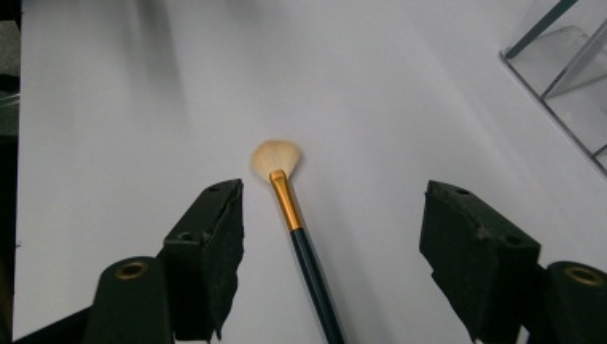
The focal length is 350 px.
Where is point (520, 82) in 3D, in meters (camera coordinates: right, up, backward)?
(0.130, 0.054, -0.210)

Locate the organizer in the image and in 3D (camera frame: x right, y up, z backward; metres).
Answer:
[583, 75], at (0.144, 0.050, -0.179)

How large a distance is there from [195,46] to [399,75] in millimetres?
142

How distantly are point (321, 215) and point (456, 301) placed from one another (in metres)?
0.106

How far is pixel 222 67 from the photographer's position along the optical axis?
0.235m

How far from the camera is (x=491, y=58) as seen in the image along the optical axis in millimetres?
220

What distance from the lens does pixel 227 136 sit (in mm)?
209

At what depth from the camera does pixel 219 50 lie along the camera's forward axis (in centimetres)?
24.3

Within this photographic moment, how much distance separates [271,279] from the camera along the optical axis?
16.8 centimetres

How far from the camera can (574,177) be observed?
0.588ft

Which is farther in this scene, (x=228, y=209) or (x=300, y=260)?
(x=300, y=260)

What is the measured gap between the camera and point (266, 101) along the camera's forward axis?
21.8cm

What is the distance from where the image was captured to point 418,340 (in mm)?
150

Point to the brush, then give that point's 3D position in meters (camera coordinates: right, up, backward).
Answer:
(297, 226), at (-0.003, -0.027, -0.173)

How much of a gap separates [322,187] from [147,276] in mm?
131

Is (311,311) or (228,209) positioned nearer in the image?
(228,209)

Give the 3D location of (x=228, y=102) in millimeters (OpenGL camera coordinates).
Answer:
(-48, 44, -220)

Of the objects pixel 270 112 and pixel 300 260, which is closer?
pixel 300 260

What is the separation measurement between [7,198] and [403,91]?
35.8cm
